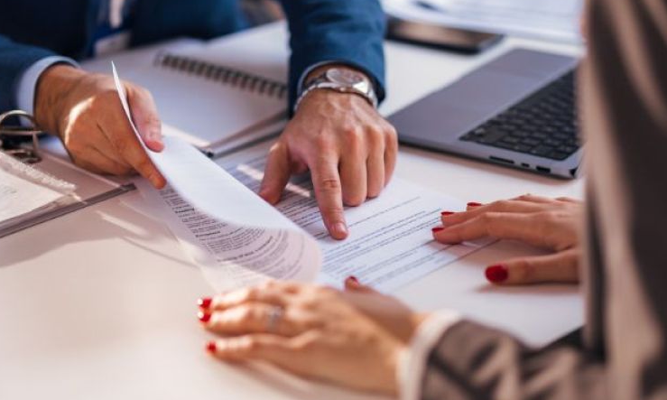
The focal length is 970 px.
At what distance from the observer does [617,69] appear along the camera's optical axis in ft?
2.16

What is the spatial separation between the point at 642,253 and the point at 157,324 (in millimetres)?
458

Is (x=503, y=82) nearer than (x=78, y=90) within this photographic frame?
No

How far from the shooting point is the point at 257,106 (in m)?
1.43

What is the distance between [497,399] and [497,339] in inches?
2.2

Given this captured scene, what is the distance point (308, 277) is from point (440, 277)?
0.45 feet

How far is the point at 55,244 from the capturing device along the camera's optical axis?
3.49 ft

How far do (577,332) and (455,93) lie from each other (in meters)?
0.64

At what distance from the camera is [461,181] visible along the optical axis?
3.96ft

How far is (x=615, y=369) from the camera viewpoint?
691mm

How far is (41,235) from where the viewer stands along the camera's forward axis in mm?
1083

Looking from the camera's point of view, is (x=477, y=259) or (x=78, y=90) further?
(x=78, y=90)

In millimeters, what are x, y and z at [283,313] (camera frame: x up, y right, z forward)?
(-99, -43, 848)

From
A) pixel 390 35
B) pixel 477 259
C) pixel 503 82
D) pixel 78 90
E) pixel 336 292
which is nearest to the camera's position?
pixel 336 292

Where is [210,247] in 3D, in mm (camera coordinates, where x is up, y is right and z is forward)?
(-51, -132, 1045)

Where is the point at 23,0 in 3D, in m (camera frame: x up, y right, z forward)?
(0.33, -0.52, 1.63)

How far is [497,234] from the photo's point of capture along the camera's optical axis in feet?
3.41

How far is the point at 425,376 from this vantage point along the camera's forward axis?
0.76m

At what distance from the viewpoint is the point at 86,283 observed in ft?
3.22

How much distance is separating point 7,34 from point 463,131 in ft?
2.79

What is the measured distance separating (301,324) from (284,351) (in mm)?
28

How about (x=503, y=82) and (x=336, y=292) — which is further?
(x=503, y=82)

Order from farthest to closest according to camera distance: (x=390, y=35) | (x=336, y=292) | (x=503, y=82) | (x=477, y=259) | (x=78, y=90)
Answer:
(x=390, y=35) > (x=503, y=82) > (x=78, y=90) > (x=477, y=259) > (x=336, y=292)
